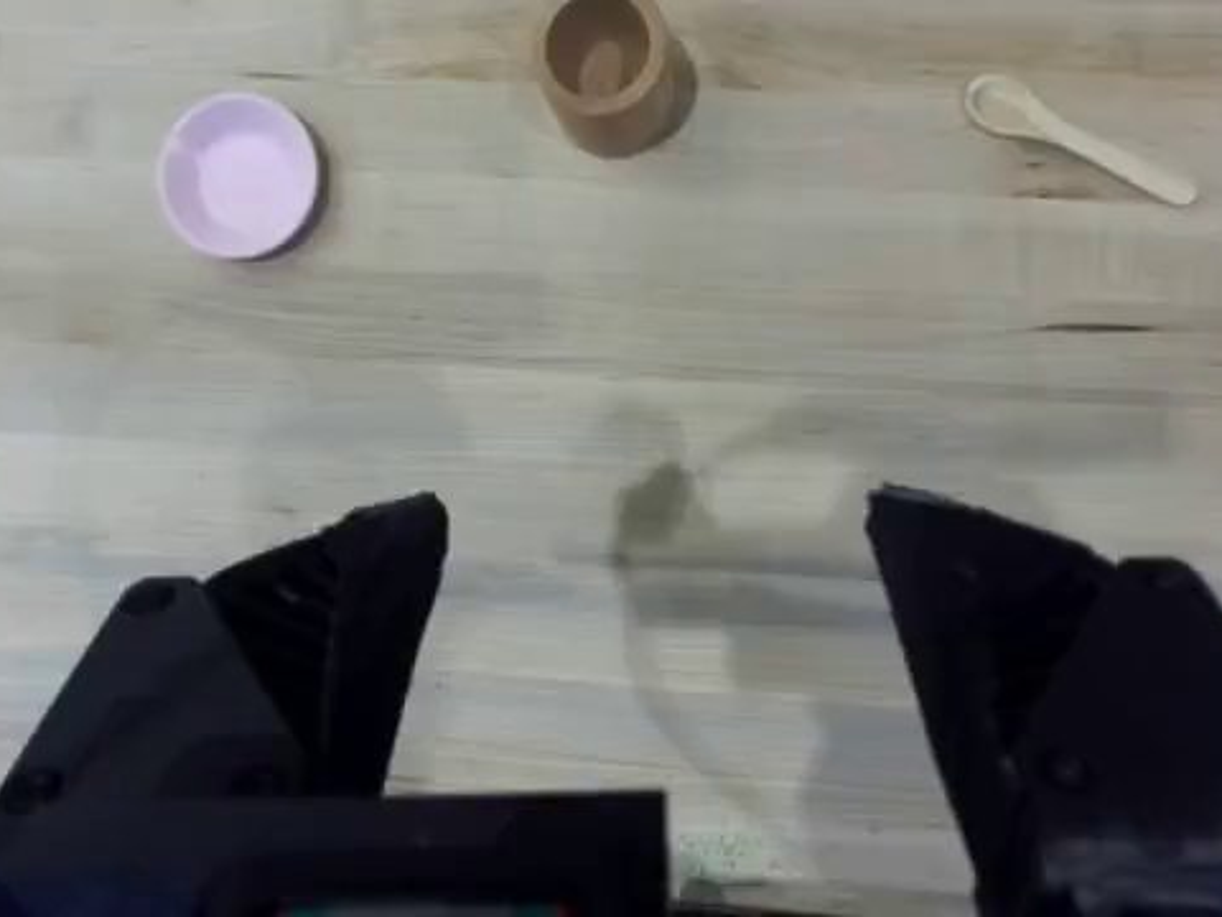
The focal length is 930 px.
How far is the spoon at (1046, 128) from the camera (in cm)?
41.2
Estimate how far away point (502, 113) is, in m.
0.444
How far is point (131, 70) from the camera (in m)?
0.459
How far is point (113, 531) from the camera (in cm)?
45.6
